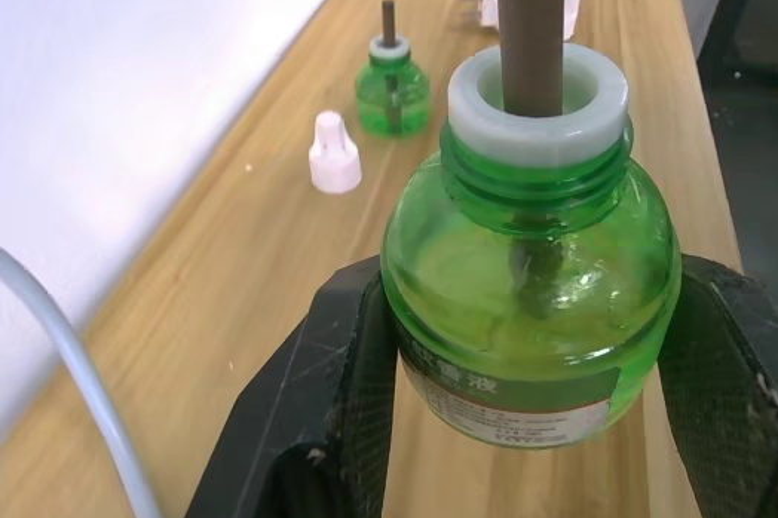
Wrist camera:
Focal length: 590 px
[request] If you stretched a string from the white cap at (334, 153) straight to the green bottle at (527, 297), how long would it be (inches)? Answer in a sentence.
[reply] From the white cap at (334, 153) to the green bottle at (527, 297) it is 9.9 inches.
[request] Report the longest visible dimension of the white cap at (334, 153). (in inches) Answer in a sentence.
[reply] Measured along its longest side, the white cap at (334, 153) is about 1.7 inches.
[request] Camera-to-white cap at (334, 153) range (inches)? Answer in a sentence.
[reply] The photo places the white cap at (334, 153) at a depth of 12.0 inches.
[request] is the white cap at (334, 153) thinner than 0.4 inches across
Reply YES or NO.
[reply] NO
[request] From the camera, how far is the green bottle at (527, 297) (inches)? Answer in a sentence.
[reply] Measured from the camera, the green bottle at (527, 297) is 2.8 inches away.
